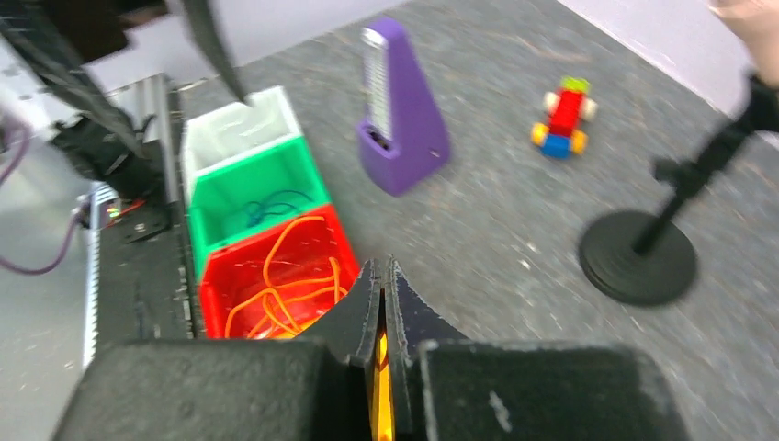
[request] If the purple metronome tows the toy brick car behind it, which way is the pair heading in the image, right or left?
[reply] left
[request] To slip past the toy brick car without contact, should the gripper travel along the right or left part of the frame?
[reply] left
